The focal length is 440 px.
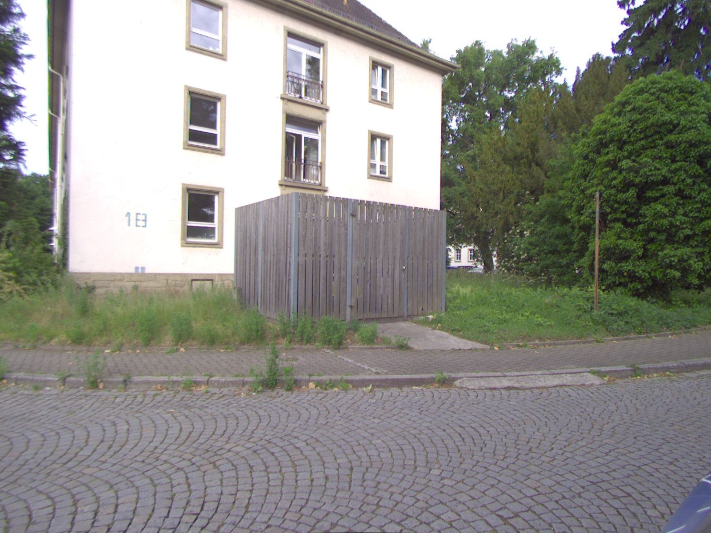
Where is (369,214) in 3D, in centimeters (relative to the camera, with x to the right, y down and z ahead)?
(31, -106, 933)

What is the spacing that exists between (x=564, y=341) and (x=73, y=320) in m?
9.40

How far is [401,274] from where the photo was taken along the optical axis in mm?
9823

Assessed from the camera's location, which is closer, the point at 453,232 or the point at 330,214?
the point at 330,214

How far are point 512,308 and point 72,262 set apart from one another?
13.5 m

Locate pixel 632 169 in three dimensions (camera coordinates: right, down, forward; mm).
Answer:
(7758, -2615, 12222)

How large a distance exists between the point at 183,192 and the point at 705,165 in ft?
53.6

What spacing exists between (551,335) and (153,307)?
7.36m

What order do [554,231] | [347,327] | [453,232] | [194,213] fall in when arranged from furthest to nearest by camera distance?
[453,232] → [194,213] → [554,231] → [347,327]

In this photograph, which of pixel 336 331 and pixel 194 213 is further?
pixel 194 213

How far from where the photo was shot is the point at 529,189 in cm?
2286

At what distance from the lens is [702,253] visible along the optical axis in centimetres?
1187

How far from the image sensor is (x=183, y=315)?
7564 millimetres

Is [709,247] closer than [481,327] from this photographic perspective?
No

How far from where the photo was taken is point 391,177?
858 inches

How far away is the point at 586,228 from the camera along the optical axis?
14404mm

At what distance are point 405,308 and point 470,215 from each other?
1662cm

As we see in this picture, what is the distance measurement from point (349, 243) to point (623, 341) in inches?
221

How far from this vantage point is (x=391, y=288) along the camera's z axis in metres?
9.68

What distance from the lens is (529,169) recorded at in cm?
2343

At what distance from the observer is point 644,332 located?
922 cm

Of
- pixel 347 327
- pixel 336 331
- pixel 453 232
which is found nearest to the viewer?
pixel 336 331

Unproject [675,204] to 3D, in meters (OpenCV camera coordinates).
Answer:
(8.63, -1.62, 11.78)
